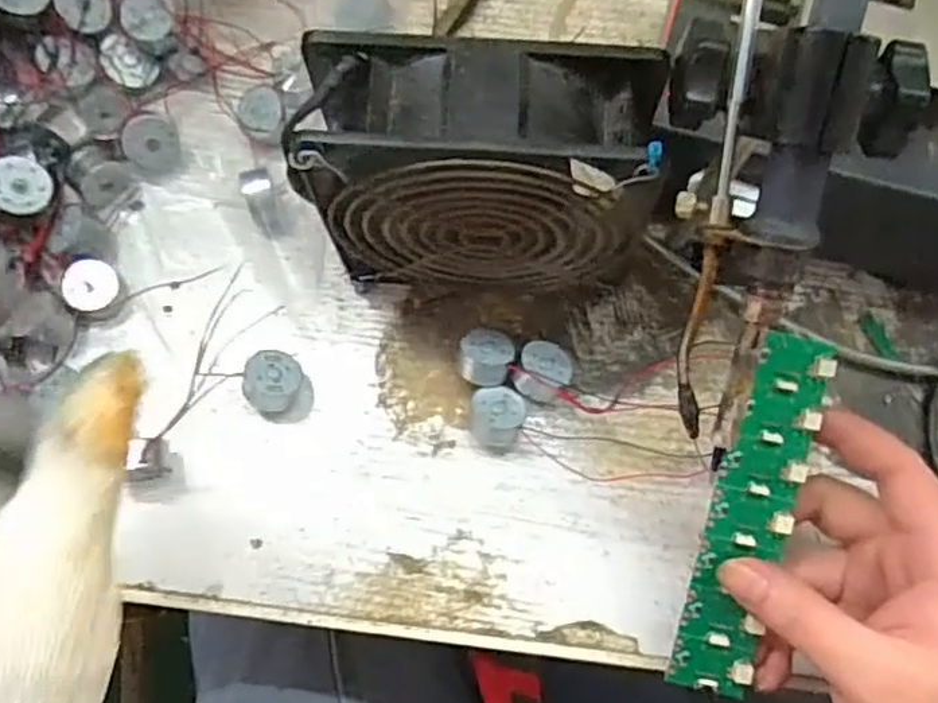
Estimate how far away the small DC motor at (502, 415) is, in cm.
34.2
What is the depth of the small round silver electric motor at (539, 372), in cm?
34.6
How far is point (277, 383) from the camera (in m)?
0.33
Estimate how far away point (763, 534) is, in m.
0.29
